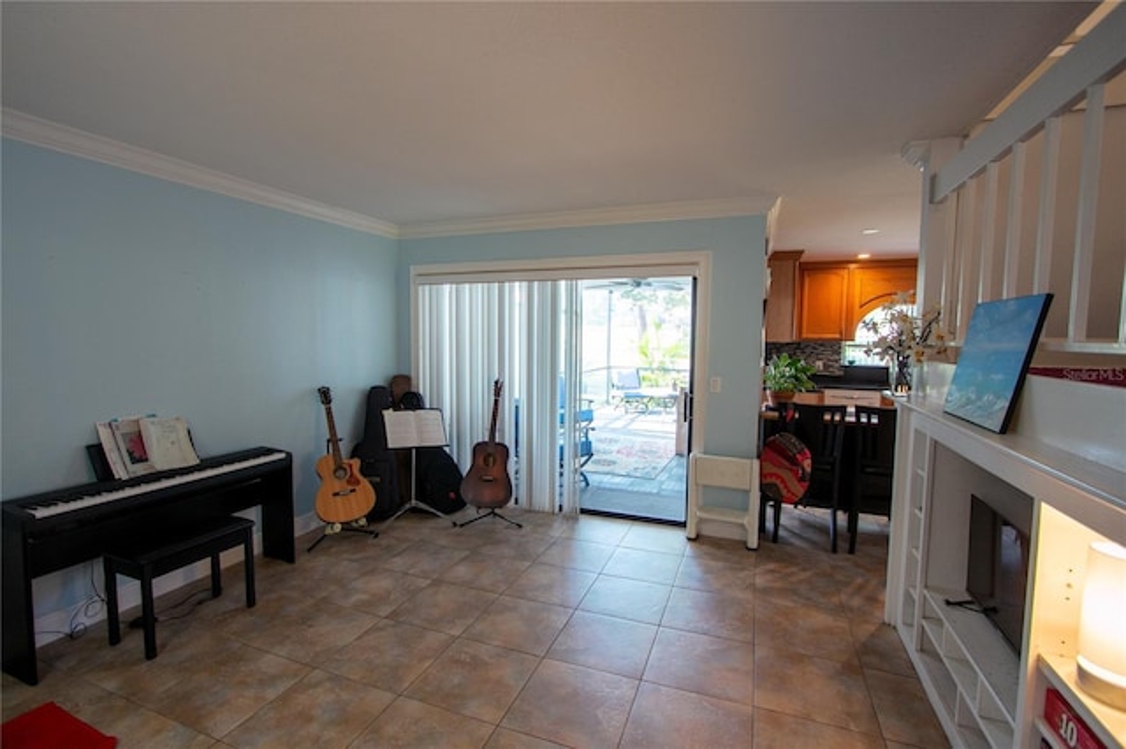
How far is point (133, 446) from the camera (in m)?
2.627
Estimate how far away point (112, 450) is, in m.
2.541
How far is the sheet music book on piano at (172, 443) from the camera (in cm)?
273.8
